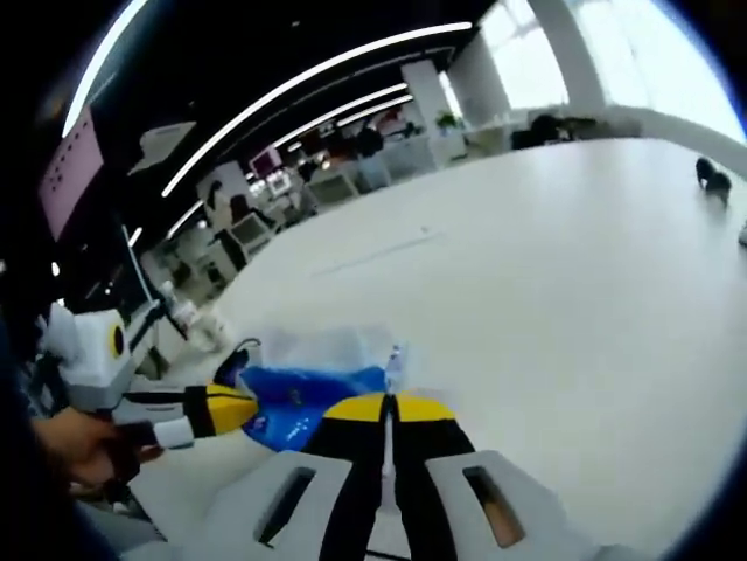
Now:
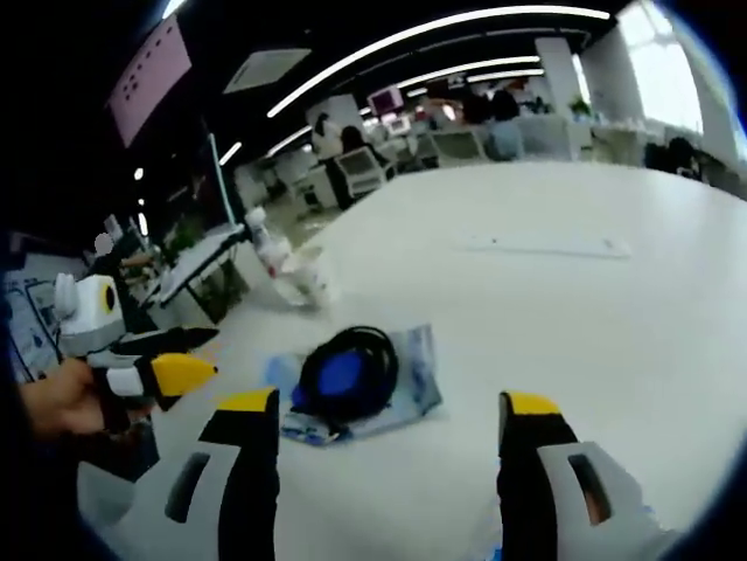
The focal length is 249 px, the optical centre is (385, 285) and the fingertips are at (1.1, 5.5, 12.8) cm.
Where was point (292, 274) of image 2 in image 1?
[198, 323]
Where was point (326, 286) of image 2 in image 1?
[223, 328]
